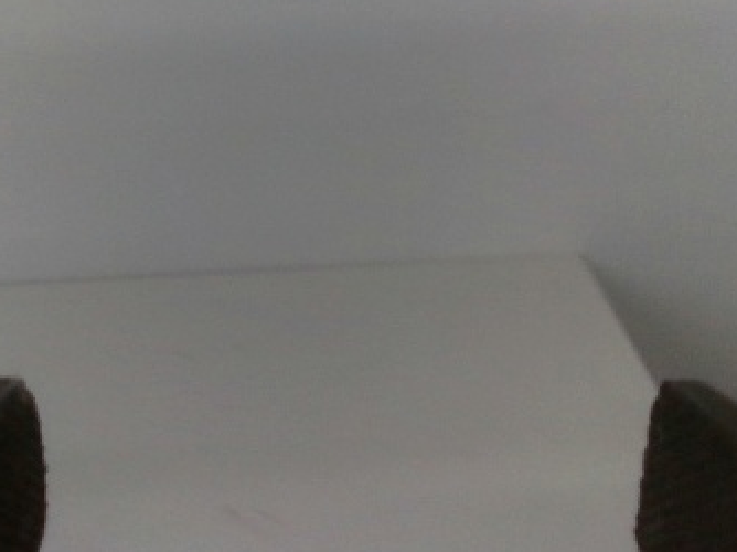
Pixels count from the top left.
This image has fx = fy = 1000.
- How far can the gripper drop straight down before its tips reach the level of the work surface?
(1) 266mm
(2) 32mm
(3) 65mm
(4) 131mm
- (1)
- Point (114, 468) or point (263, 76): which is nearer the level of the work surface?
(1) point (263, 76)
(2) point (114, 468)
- (2)
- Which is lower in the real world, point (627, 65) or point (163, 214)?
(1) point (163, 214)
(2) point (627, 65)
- (1)
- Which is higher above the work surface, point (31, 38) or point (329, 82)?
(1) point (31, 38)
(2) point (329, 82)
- (1)
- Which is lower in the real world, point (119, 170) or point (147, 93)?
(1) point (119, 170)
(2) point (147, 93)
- (1)
